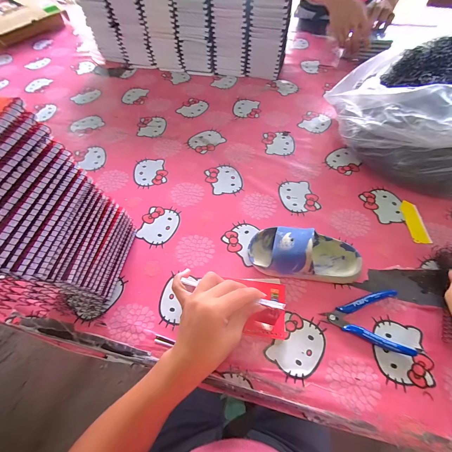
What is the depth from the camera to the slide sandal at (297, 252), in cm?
38.4
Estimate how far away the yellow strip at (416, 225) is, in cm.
44.3
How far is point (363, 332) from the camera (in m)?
0.340
